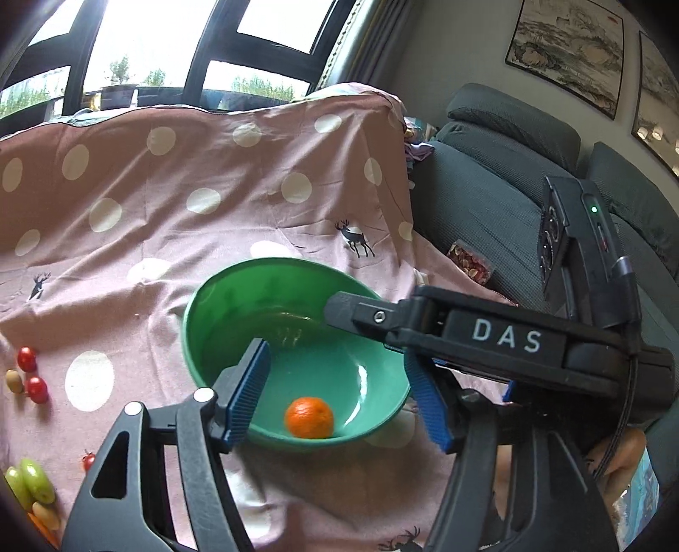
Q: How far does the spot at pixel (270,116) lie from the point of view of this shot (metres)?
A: 0.521 meters.
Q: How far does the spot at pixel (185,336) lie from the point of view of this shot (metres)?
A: 0.164 meters.
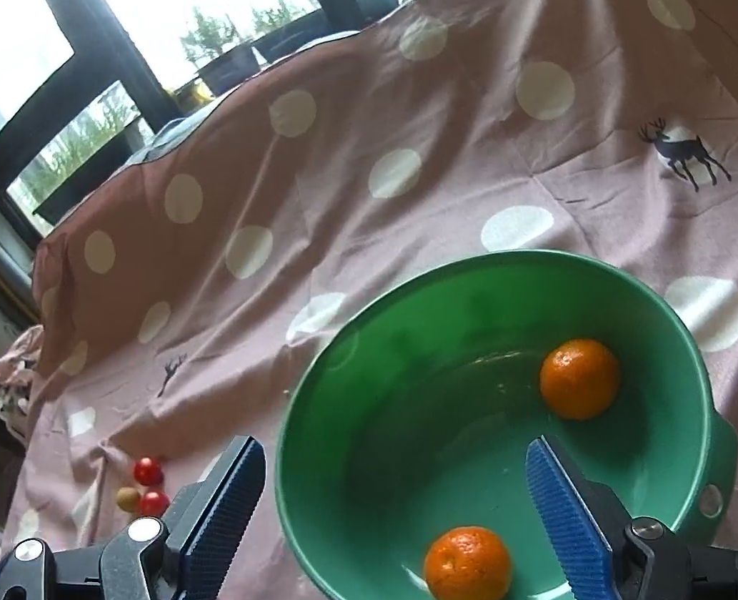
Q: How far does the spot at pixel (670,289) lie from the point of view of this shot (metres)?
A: 0.255 meters.
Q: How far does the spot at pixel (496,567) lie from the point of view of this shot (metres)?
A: 0.165 meters.
